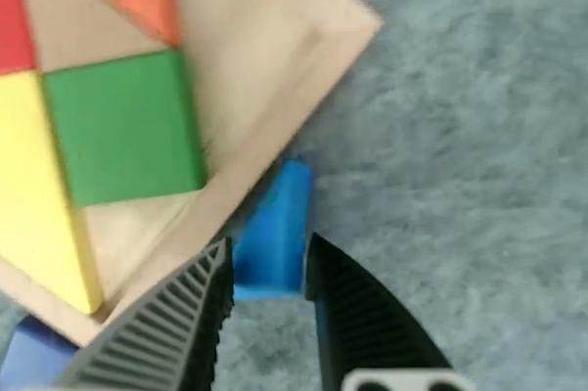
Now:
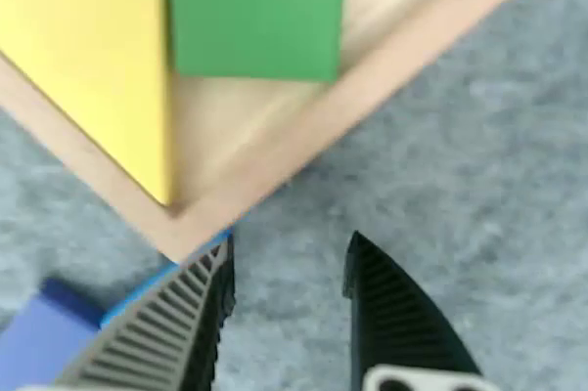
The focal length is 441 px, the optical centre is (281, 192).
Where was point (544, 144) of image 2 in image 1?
[406, 221]
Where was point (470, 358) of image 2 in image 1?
on the gripper
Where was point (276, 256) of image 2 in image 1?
hidden
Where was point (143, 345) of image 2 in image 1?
on the gripper
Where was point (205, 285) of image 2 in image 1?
on the gripper
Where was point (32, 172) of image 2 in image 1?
out of view
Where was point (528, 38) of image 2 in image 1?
[363, 133]
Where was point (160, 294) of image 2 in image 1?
on the gripper
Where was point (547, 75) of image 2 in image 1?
[390, 161]
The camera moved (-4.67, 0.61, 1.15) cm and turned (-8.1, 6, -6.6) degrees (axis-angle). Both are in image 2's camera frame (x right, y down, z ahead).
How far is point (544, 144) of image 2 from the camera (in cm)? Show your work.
Same point in image 1: (406, 221)
Lens distortion: small
Without the rotation = (406, 221) rotated by (8.1, -6, 6.6) degrees = (357, 170)
Disparity in x = 357 - 544 = -187 px
Pixels from centre = 357 - 281 = 76 px
Depth = (focal length * move right - pixels from centre * move ahead) / disparity = (441 * (-4.67) - 76 * 1.15) / (-187) = (-2059.47 - 87.4) / (-187) = -2146.87 / (-187) = 11.5 cm
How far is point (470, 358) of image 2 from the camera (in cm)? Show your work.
Same point in image 1: it moves with the camera, so can't triangulate
Estimated depth ≈ 8.2 cm
